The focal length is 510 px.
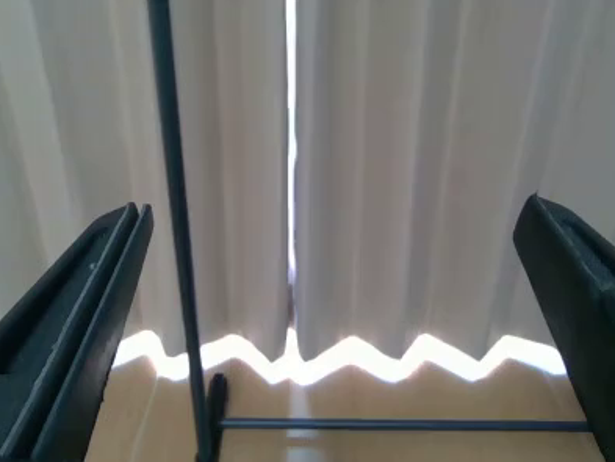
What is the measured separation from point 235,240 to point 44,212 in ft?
1.196

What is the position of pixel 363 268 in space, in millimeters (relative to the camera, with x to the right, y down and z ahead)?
(109, 73, 987)

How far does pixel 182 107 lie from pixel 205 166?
0.113 metres

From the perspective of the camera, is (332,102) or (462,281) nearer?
(332,102)

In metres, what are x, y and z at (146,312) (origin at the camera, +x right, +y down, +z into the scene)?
(-0.336, 0.170, 1.049)

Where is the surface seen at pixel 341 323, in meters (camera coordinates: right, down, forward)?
(0.071, 0.192, 1.051)

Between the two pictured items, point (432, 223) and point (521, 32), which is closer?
point (521, 32)

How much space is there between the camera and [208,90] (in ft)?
2.708

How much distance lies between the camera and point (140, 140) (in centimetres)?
84.5

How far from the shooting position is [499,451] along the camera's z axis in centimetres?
89.7

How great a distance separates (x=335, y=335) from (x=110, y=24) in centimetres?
70.8

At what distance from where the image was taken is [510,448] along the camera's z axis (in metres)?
0.901

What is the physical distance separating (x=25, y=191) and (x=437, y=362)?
2.893ft

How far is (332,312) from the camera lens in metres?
1.029

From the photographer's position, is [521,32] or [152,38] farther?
[521,32]

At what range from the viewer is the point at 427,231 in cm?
93.0

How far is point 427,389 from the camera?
101.5cm

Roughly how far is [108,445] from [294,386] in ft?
1.182

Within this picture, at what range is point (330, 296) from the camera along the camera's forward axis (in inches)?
39.63

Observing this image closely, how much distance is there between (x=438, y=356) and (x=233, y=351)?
0.433 meters

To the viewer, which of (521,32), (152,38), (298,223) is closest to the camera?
(152,38)

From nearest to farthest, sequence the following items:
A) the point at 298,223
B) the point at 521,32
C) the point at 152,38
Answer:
the point at 152,38 < the point at 521,32 < the point at 298,223

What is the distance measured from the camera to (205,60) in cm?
80.2
